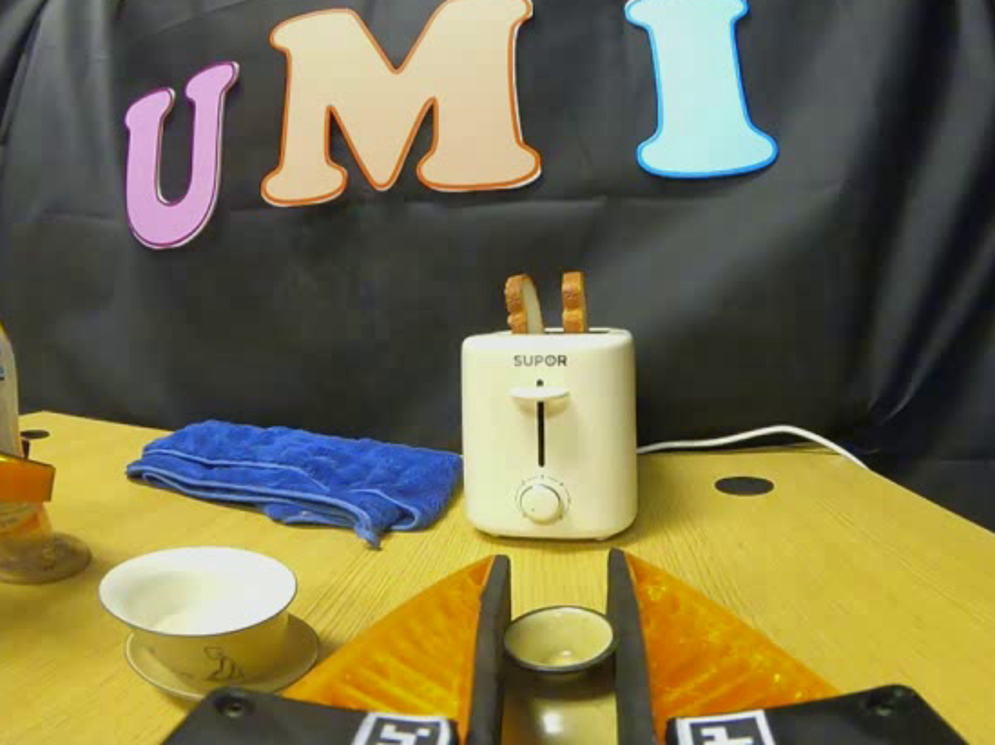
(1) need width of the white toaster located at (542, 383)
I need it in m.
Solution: about 0.130 m
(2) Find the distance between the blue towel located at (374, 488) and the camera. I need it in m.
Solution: about 0.472 m
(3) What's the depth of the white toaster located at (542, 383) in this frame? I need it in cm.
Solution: about 40.8 cm
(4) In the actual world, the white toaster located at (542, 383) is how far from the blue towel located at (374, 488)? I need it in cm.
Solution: about 20.6 cm
